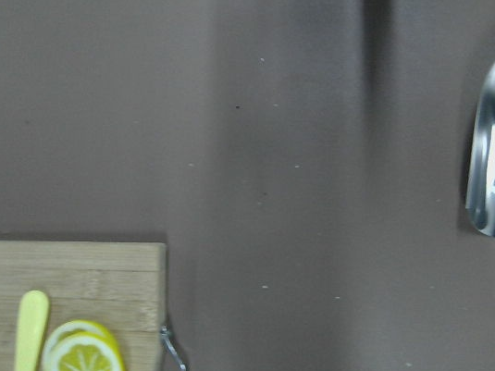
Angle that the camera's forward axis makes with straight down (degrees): 13°
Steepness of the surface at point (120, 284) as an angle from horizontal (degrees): 1°
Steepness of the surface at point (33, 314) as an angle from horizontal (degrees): 1°
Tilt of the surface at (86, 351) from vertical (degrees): 89°
